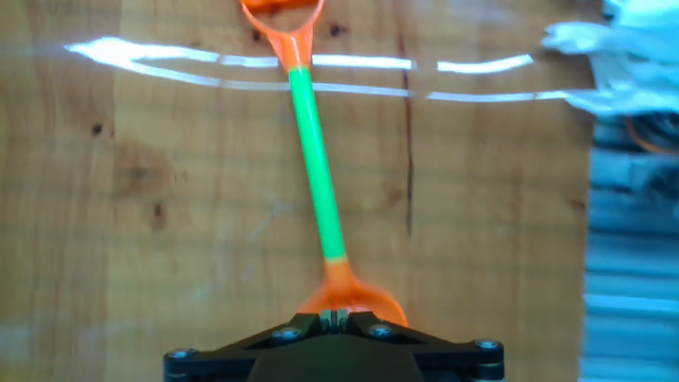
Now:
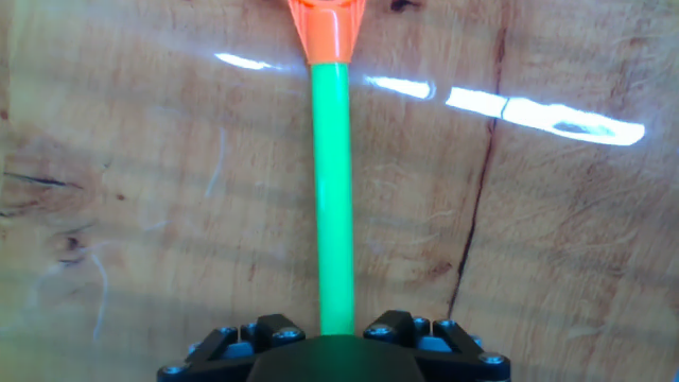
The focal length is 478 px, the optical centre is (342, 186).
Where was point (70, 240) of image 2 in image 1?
[156, 209]
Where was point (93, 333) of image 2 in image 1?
[173, 271]
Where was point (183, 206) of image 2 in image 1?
[222, 176]
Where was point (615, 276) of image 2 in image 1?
[518, 186]
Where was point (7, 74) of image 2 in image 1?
[113, 110]
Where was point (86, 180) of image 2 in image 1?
[163, 168]
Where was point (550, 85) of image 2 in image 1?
[439, 66]
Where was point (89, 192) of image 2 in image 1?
[166, 175]
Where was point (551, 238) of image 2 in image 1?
[465, 164]
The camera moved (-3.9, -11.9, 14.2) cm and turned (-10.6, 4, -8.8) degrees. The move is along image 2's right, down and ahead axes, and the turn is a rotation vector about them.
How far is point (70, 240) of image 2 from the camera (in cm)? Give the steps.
Same point in image 1: (156, 209)
Lens distortion: small
Corrected for the turn = (156, 209) rotated by (10.6, -4, 8.8) degrees = (119, 87)
Disparity in y = 87 - 240 = -153 px
Pixels from centre = 87 - 186 = -99 px
Depth = (focal length × move down - pixels from centre × move ahead) / disparity = (478 × (-11.9) - (-99) × 14.2) / (-153) = (-5688.2 - (-1405.8)) / (-153) = -4282.4 / (-153) = 28.0 cm
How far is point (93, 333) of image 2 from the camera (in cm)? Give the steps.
Same point in image 1: (173, 271)
Lens distortion: small
Corrected for the turn = (173, 271) rotated by (10.6, -4, 8.8) degrees = (132, 153)
Disparity in y = 153 - 333 = -180 px
Pixels from centre = 153 - 186 = -33 px
Depth = (focal length × move down - pixels from centre × move ahead) / disparity = (478 × (-11.9) - (-33) × 14.2) / (-180) = (-5688.2 - (-468.6)) / (-180) = -5219.6 / (-180) = 29.0 cm
